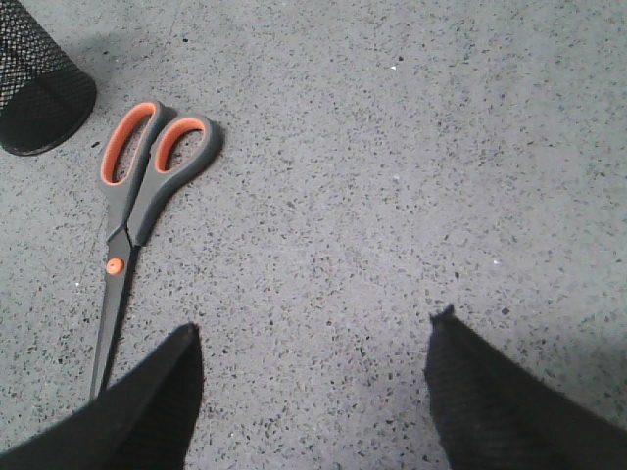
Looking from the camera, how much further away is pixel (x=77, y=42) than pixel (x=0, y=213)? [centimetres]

Approximately 7.7 centimetres.

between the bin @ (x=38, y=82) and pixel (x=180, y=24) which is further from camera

Pixel (x=180, y=24) sits farther back.

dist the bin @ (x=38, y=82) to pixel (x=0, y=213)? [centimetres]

That's roughly 9.2 centimetres.

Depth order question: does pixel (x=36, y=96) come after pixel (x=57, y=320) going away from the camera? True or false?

True

